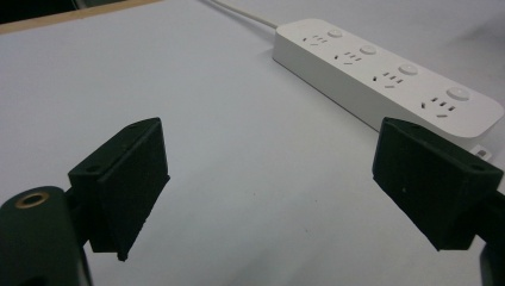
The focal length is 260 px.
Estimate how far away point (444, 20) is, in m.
0.391
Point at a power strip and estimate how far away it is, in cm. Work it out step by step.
Pixel: (387, 78)
Edges: (275, 40), (480, 135)
Apparent size = √((480 − 275)² + (135 − 40)²) = 226 px
Actual size ≈ 19.4 cm
Depth = focal length × actual size / apparent size = 260 × 19.4 / 226 = 22.3 cm
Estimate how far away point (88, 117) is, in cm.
21.8
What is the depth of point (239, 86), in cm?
25.4
